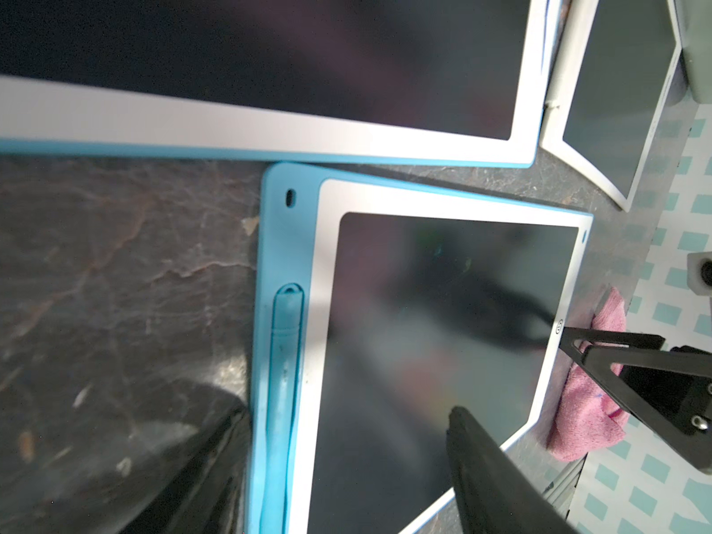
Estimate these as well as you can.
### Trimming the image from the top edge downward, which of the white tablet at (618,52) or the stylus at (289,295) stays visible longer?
the stylus

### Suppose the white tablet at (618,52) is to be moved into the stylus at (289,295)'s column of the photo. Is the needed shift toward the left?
yes

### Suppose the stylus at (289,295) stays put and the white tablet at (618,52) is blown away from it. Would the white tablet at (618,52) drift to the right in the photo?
yes

